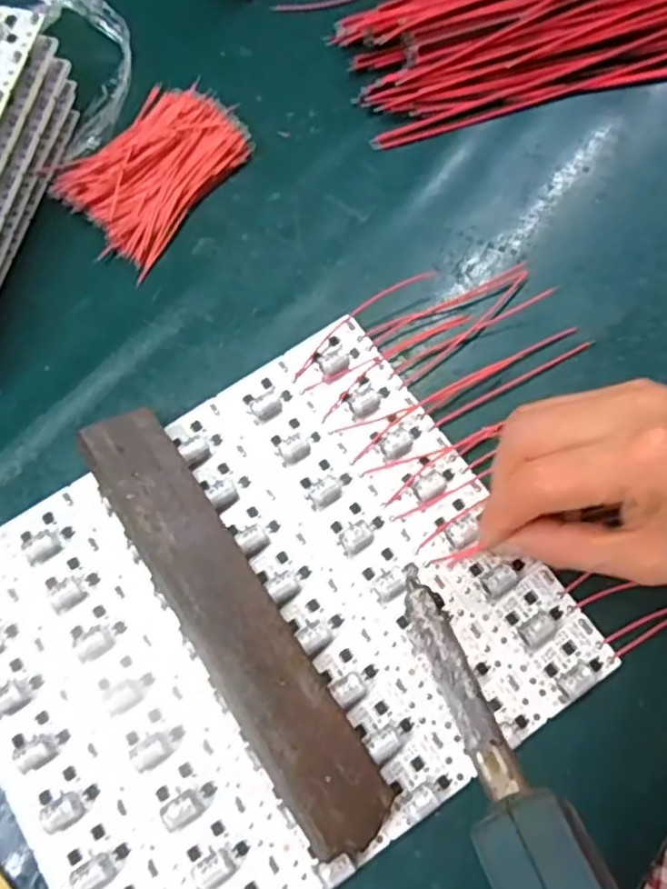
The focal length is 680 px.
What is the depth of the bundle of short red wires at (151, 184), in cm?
37.1
